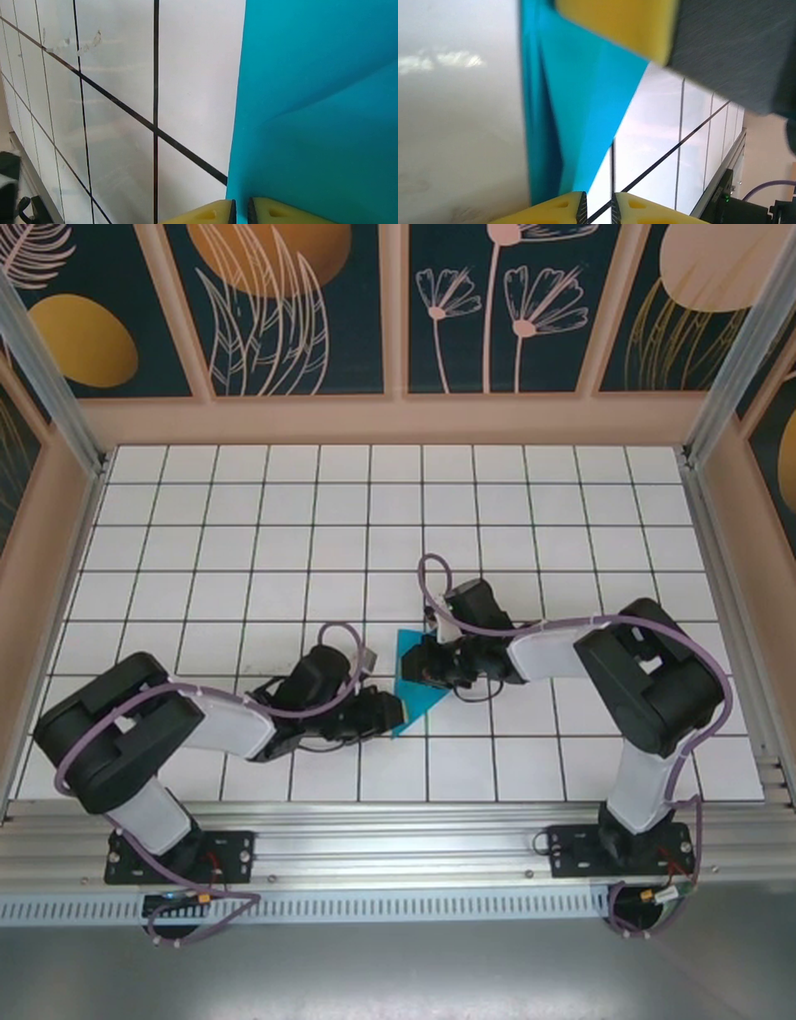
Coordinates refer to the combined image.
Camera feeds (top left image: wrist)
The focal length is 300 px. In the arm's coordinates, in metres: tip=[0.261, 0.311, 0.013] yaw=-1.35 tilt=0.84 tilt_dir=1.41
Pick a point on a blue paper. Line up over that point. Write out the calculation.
Blue paper: at (358, 54)
Where the gripper would land: (245, 213)
Error right in the picture ≈ 0.034 m
Error up in the picture ≈ 0.049 m
Picture right, in the arm's axes = (cos(yaw), sin(yaw)) = (cos(-1.35), sin(-1.35)) = (0.219, -0.976)
Picture up, in the arm's axes = (-sin(yaw), cos(yaw)) = (0.976, 0.219)
Move = error right * picture right + error up * picture up = 0.034 * (0.219, -0.976) + 0.049 * (0.976, 0.219) = (0.055, -0.022) m
Target = tip + move = (0.261, 0.311) + (0.055, -0.022) = (0.316, 0.289) m
Distance to move = sqrt(0.055^2 + (-0.022)^2) = 0.059 m
Lined up before the move (within 0.02 m)? 0.059 >= 0.02, so no
